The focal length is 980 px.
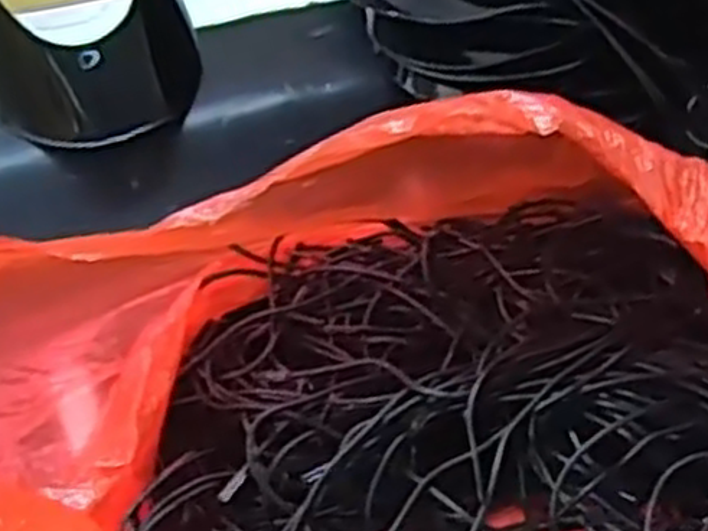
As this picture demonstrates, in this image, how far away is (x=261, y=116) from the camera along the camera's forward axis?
0.63 m

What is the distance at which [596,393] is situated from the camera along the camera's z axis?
40.9 cm

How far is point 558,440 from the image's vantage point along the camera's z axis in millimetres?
408

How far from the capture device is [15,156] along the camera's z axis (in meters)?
0.59

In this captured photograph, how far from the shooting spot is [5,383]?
438mm

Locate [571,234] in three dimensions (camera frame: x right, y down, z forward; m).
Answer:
(0.114, -0.016, 0.503)

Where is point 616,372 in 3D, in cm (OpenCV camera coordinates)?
(11.3, 4.6, 41.0)

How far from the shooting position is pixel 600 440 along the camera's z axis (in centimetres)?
39.7

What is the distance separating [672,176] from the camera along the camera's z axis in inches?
14.53

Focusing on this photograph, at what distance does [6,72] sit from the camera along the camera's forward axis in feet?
2.15

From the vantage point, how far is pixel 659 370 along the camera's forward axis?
0.41 m

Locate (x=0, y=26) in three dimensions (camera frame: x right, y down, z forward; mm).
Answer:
(-215, -145, 652)
